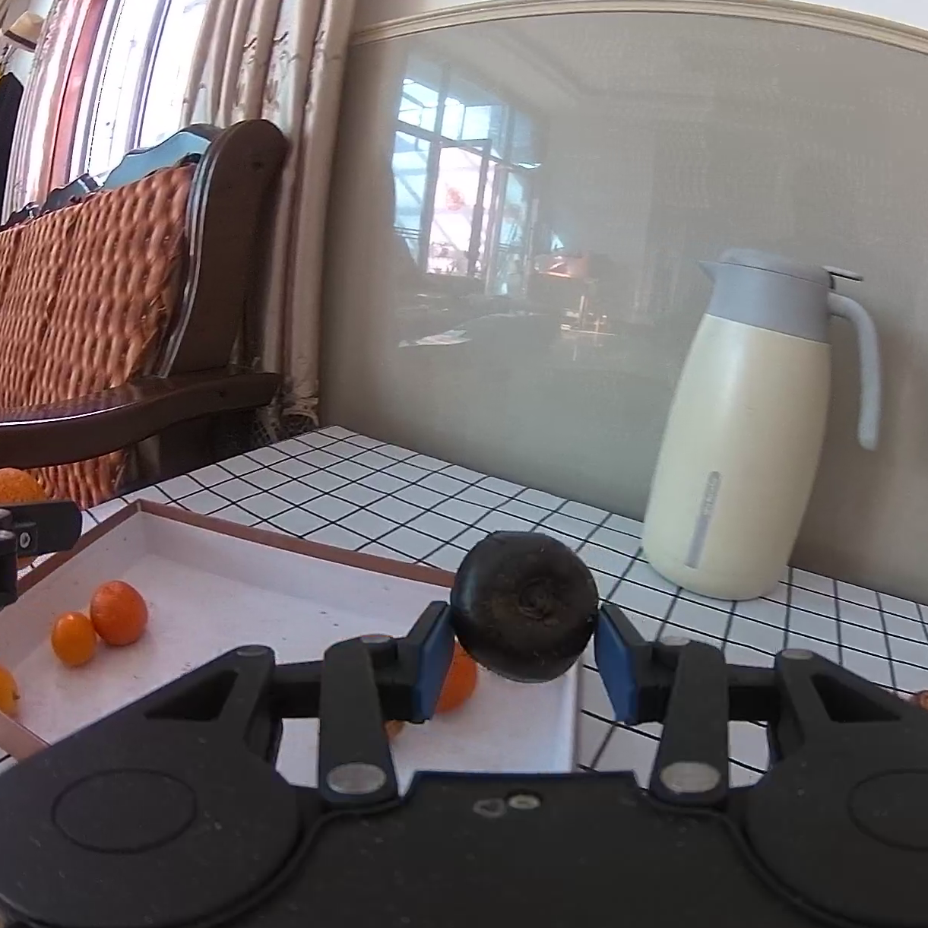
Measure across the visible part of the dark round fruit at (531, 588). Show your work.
Physical span ≈ 3.7 cm
Edge pixels: (491, 669), (556, 540)
Apparent span = √((556 − 491)² + (669 − 540)²) = 144 px
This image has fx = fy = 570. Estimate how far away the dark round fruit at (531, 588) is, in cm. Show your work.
Depth = focal length × physical span / apparent span = 570 × 3.7 / 144 = 14.6 cm
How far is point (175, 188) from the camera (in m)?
0.557
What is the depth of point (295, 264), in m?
0.653
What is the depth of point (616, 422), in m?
0.581
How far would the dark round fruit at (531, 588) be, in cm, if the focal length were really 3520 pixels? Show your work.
Depth = focal length × physical span / apparent span = 3520 × 3.7 / 144 = 90.4 cm
